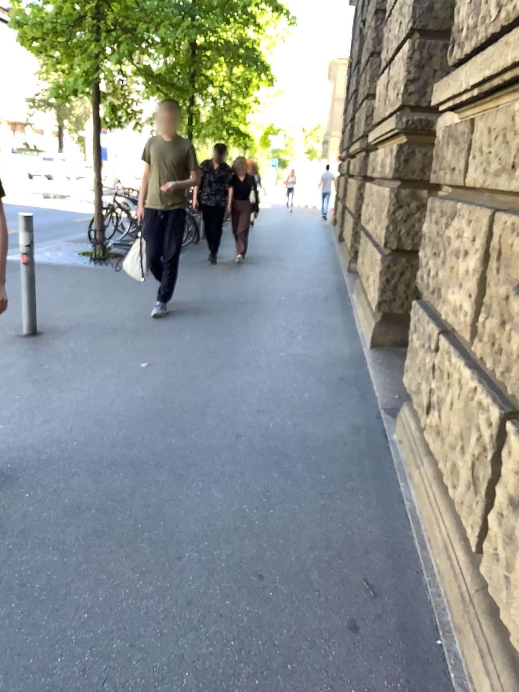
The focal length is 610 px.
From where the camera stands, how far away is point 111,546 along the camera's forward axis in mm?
2226

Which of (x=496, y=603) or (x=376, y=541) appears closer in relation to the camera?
(x=496, y=603)

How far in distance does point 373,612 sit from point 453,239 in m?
1.36

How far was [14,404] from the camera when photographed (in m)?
3.46

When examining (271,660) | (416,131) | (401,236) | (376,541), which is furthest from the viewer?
(401,236)

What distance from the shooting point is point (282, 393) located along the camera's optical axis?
12.6 feet

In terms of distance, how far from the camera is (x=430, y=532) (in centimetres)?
230

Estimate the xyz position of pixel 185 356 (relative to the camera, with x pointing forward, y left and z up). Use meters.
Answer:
(4.52, 0.54, -0.08)

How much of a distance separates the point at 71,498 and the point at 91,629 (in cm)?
78

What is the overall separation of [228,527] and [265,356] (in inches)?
89.3

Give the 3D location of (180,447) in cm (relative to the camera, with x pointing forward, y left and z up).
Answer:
(304, 39, -50)

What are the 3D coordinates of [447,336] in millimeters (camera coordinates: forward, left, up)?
(2332, -715, 37)

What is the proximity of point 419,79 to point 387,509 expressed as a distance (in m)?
3.12

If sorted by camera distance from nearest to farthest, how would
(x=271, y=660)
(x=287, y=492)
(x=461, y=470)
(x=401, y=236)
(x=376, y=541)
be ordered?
1. (x=271, y=660)
2. (x=461, y=470)
3. (x=376, y=541)
4. (x=287, y=492)
5. (x=401, y=236)

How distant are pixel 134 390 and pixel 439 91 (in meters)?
2.37

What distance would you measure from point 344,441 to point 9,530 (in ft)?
5.44

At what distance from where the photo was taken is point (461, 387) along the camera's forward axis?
6.78 ft

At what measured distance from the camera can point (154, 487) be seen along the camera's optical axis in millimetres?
2652

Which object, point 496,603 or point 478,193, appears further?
point 478,193

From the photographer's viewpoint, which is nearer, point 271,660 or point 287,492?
point 271,660

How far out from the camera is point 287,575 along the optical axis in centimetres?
213

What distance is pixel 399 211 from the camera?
4.69m

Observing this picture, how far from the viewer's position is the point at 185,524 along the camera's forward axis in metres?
2.40
